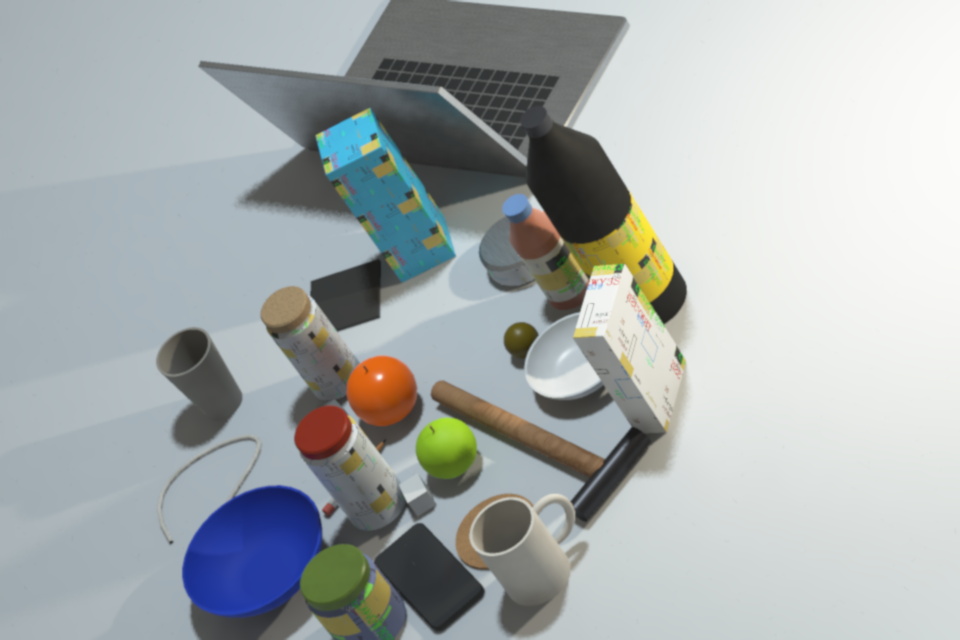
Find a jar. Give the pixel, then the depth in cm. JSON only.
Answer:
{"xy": [351, 595], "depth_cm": 379.4}

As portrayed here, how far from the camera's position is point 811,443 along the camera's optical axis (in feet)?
12.399

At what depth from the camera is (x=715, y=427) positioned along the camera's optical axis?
3850mm

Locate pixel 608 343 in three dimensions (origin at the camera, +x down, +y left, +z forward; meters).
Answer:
(0.024, -0.132, 3.769)

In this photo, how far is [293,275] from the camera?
4282 millimetres

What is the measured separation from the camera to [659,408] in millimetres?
3863

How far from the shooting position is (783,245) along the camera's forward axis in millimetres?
3972

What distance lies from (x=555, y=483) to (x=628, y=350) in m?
0.184

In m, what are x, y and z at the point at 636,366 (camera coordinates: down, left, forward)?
(0.048, -0.163, 3.822)

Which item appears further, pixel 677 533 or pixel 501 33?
pixel 501 33

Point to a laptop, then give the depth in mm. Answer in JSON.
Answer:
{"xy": [454, 57], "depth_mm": 4382}

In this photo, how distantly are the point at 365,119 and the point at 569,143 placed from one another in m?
0.358

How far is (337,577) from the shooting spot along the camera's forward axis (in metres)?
3.811

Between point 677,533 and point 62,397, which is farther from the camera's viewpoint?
point 62,397

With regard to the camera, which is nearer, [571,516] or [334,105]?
[571,516]

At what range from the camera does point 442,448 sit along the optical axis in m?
3.924

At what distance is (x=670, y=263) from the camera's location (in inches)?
155.90

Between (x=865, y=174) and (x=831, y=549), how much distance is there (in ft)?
1.631

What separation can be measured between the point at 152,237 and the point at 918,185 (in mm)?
996
